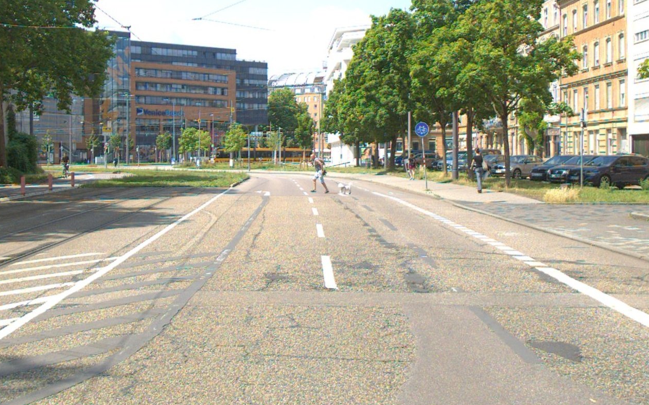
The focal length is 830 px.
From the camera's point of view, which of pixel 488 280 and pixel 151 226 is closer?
pixel 488 280

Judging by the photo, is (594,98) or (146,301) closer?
(146,301)

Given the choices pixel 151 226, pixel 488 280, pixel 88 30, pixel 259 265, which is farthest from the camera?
pixel 88 30

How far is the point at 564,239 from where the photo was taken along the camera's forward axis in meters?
16.9

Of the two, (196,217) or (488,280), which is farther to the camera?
(196,217)

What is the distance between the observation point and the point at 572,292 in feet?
33.8

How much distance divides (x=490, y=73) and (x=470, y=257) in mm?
22478

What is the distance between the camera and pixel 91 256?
13178mm

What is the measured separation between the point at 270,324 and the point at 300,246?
682cm

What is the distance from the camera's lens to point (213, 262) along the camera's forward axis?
12.6m

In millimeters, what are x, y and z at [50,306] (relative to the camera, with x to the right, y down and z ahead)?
(-2871, 1042, 8701)

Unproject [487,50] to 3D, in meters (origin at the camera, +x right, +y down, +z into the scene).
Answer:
(6.58, -5.84, 33.78)

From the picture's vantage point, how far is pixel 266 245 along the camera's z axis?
14919 mm

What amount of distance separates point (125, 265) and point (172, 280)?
5.97ft

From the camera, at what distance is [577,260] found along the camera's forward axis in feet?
44.4

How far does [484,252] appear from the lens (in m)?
14.4

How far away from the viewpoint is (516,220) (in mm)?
22390

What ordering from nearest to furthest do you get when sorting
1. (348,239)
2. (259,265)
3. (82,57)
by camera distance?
(259,265)
(348,239)
(82,57)

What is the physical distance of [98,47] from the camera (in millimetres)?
54909

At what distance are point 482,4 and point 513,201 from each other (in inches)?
659

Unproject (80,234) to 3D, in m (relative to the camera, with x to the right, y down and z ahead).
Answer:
(-5.06, 0.64, 17.18)

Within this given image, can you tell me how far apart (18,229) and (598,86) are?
58245mm

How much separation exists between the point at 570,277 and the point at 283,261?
13.4 feet
